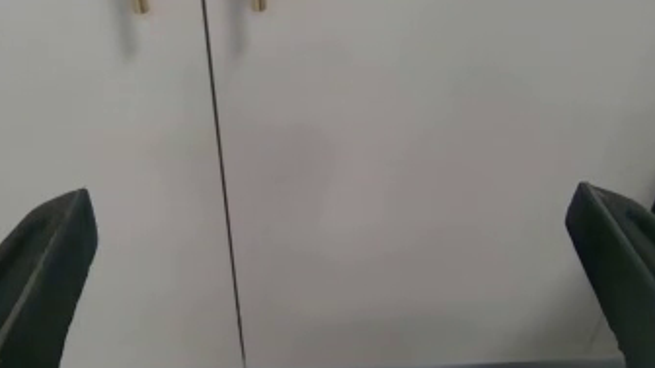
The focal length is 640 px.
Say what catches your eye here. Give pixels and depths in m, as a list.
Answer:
- cabinet doors (223,113): 0.520 m

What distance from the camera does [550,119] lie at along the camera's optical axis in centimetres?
55.9

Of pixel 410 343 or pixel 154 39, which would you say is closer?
pixel 154 39

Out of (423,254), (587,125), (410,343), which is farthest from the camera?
(410,343)

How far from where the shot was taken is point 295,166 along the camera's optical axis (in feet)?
1.842

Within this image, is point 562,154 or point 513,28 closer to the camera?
point 513,28

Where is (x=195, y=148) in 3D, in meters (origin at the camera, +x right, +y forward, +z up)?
(-0.113, 0.539, 0.029)

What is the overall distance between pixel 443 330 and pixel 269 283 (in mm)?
215

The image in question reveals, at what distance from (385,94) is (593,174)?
0.220 m

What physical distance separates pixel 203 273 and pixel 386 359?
25.6 cm

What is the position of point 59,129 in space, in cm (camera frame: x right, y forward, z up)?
(-22.0, 51.1, 4.5)

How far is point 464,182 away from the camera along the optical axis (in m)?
0.592

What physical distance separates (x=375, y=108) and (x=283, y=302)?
0.817ft

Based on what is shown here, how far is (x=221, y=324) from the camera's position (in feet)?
2.236

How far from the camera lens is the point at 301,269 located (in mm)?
642

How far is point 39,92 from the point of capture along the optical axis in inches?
19.25

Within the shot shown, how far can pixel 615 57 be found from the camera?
0.527 metres

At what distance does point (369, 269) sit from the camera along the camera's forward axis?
0.651 meters
